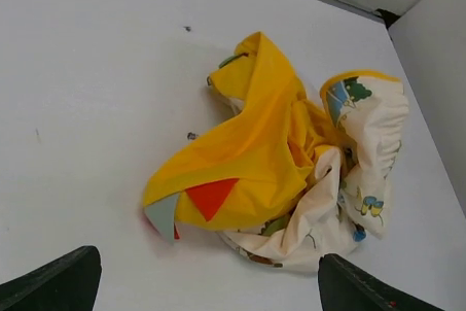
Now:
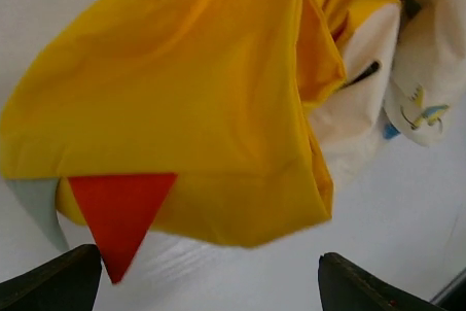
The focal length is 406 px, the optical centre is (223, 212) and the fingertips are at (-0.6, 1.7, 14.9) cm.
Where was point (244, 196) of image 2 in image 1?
[267, 188]
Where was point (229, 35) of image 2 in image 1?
[260, 142]
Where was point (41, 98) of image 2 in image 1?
[176, 165]
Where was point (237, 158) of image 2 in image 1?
[265, 176]
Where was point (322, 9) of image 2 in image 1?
[303, 149]
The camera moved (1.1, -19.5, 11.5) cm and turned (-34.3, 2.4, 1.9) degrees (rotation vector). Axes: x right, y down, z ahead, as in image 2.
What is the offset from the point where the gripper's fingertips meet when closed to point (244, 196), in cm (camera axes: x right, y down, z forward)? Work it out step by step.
In image 1: (267, 188)
Lens distortion: small
With the camera's turn undone = (267, 188) rotated by (34.3, -2.4, -1.9) degrees = (253, -103)
Disparity in y = -103 - 196 = -299 px
Pixels from centre = -103 - 212 = -315 px
Depth = (focal length * move down - pixels from centre * move ahead) / disparity = (406 * (-19.5) - (-315) * 11.5) / (-299) = (-7917 - (-3622.5)) / (-299) = -4294.5 / (-299) = 14.4 cm
Right of the camera = (x - centre x) * depth / focal length = (244 - 223) * 14.4 / 406 = 0.7 cm
Down from the camera = (y - centre y) * depth / focal length = (196 - 212) * 14.4 / 406 = -0.6 cm
From the fingertips = (right, down, depth) - fingertips = (0.7, -0.6, 14.4) - (-0.6, 1.7, 14.9) = (1.3, -2.3, -0.5) cm
If I closed now, would that point be between the fingertips? no
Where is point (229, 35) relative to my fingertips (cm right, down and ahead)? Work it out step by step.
In image 1: (260, 142)
Lens distortion: small
With the camera's turn undone = (260, 142) rotated by (34.3, -2.4, -1.9) degrees = (244, -182)
Disparity in y = -182 - 35 = -217 px
Pixels from centre = -182 - 212 = -394 px
Depth = (focal length * move down - pixels from centre * move ahead) / disparity = (406 * (-19.5) - (-394) * 11.5) / (-217) = (-7917 - (-4531)) / (-217) = -3386 / (-217) = 15.6 cm
Right of the camera = (x - centre x) * depth / focal length = (229 - 223) * 15.6 / 406 = 0.2 cm
Down from the camera = (y - centre y) * depth / focal length = (35 - 212) * 15.6 / 406 = -6.8 cm
From the fingertips = (right, down, depth) - fingertips = (0.2, -6.8, 15.6) - (-0.6, 1.7, 14.9) = (0.8, -8.5, 0.7) cm
If I closed now, would that point be between the fingertips? no
